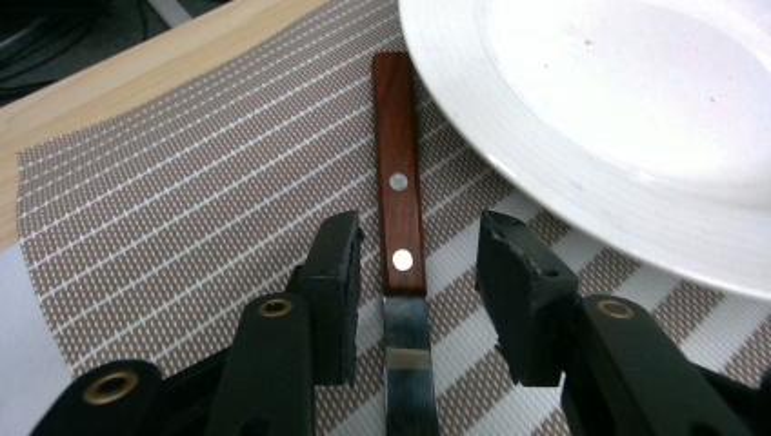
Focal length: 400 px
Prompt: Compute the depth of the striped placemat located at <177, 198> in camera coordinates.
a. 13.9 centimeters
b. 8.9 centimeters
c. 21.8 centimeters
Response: a. 13.9 centimeters

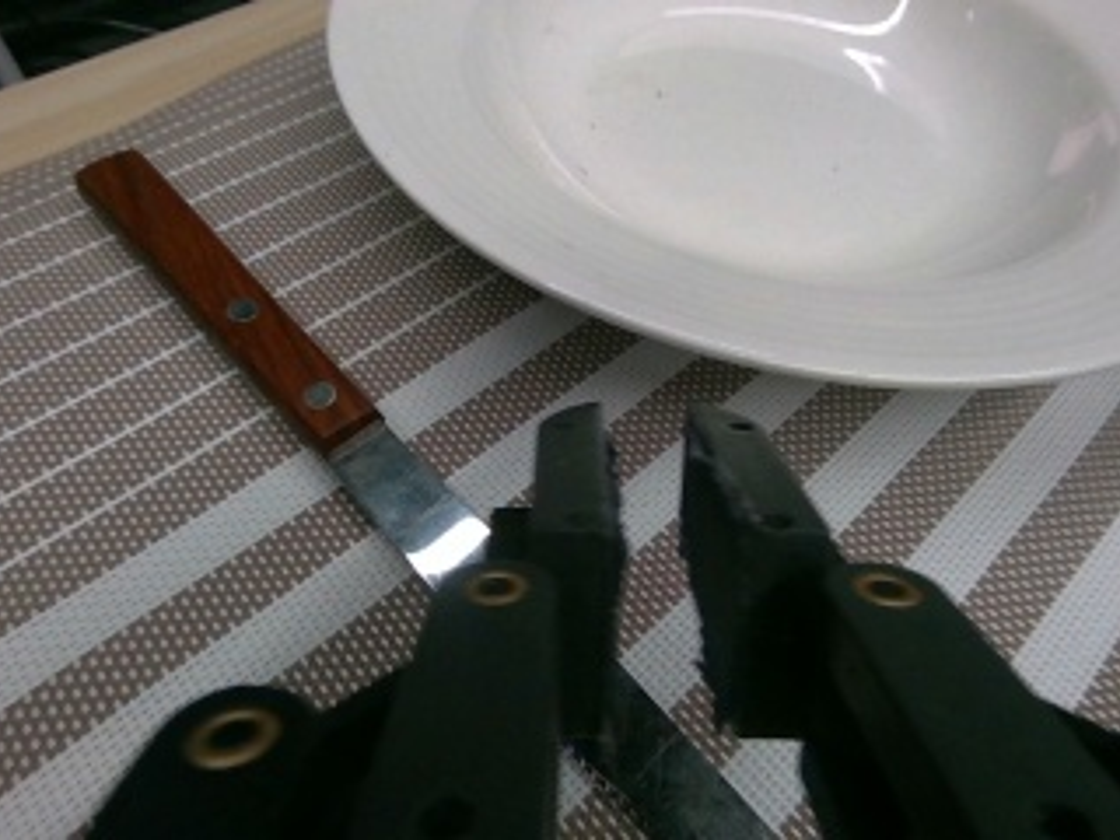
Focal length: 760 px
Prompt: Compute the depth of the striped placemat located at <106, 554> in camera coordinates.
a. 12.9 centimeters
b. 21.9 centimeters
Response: a. 12.9 centimeters

